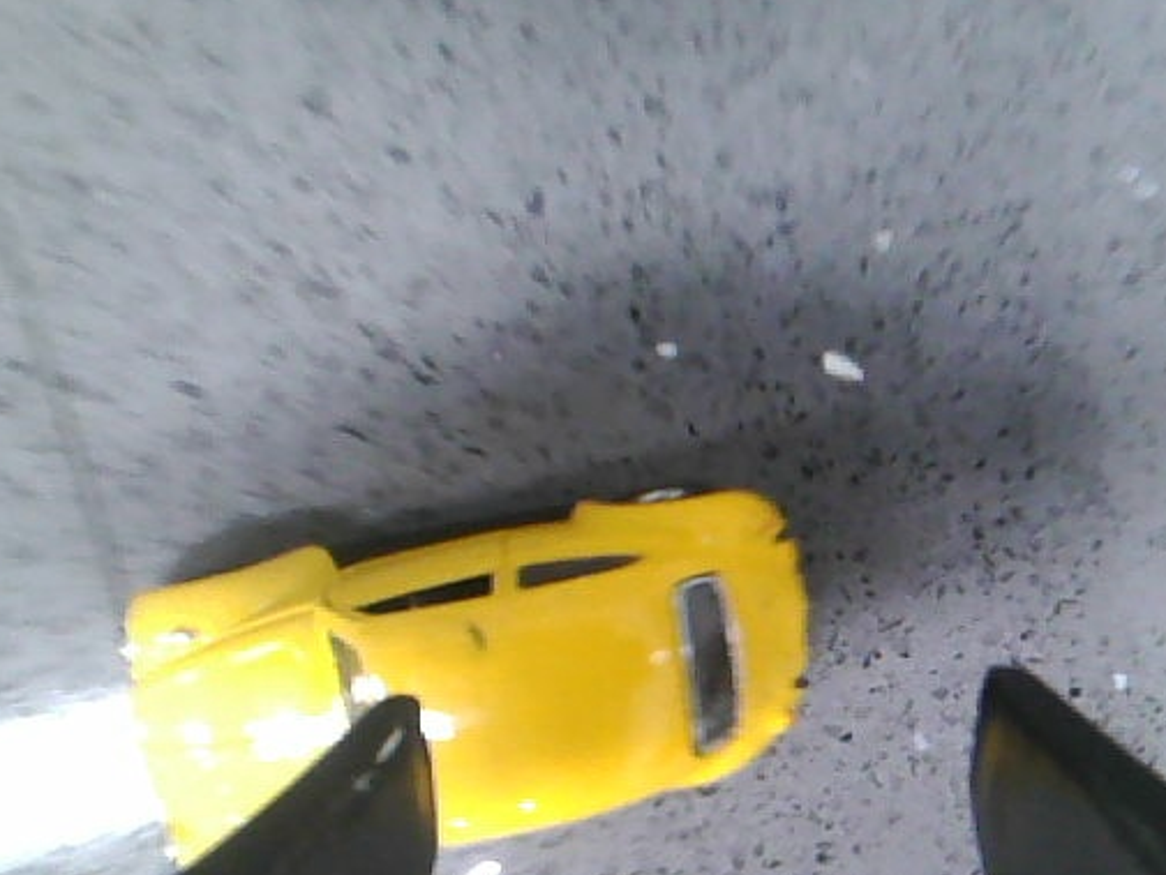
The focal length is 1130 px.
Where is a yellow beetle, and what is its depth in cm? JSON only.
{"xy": [601, 659], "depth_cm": 15.9}
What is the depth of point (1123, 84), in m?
0.199
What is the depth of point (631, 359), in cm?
19.1
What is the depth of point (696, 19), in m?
0.186
